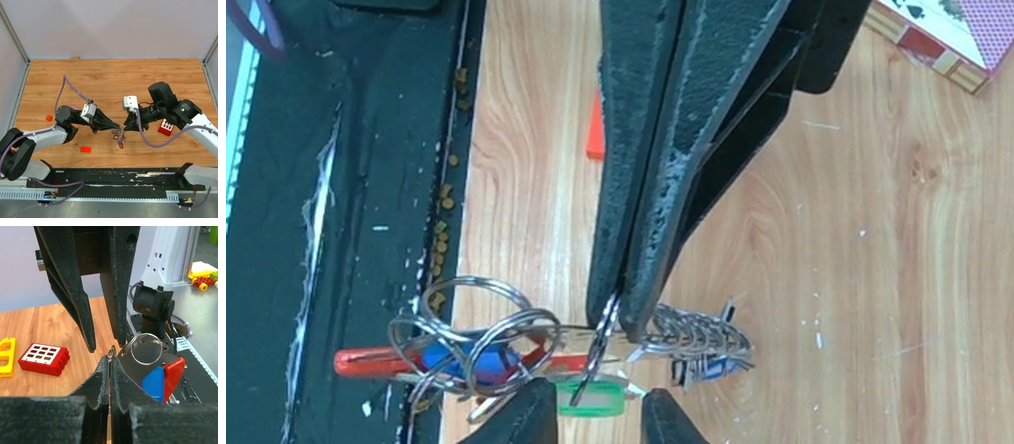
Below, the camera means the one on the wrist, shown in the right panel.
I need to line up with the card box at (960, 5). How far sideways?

21 cm right

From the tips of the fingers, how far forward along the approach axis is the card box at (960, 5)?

32 cm

